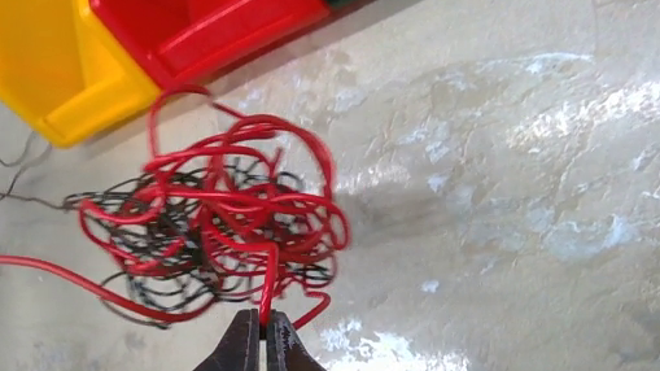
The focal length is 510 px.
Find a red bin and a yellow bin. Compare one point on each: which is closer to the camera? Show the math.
Red bin: at (188, 8), depth ≈ 34.4 cm
Yellow bin: at (56, 66), depth ≈ 39.5 cm
Compare the depths: 34.4 < 39.5
Closer to the camera: red bin
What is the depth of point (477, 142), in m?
0.249
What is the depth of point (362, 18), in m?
0.279
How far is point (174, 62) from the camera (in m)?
0.307
